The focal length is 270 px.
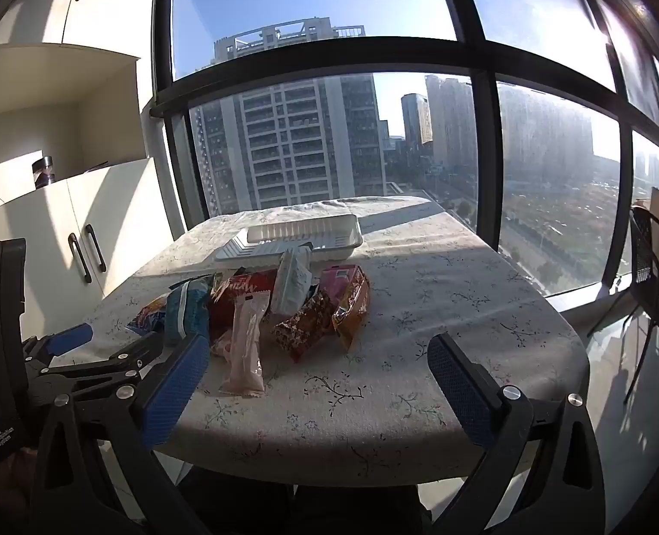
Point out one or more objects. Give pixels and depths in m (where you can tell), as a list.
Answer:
- orange packet (351, 301): 0.289 m
- black wire chair (648, 275)
- dark patterned bar (305, 323): 0.263 m
- white ribbed tray (299, 240)
- long pale pink packet (245, 349): 0.239 m

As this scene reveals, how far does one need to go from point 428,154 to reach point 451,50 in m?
0.401

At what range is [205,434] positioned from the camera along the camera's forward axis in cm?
17.8

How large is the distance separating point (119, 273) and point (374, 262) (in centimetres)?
67.2

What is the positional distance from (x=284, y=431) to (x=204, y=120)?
1031 mm

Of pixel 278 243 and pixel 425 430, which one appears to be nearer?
pixel 425 430

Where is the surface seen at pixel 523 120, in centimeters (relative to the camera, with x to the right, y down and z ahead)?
(77.0, -56.2, 71.3)

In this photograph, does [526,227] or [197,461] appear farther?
[526,227]

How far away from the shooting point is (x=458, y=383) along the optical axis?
8.1 cm

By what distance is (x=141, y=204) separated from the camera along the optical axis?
0.674 m

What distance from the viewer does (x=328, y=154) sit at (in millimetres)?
869

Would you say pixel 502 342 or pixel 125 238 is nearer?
pixel 502 342

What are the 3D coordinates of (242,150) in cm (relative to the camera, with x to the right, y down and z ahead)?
(-31.7, -42.7, 87.1)

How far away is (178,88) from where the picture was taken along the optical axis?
26.63 inches

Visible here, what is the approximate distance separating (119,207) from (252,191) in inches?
19.44

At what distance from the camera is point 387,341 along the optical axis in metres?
0.269

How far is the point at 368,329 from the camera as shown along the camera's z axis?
0.292 meters

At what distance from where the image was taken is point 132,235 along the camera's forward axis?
2.089ft
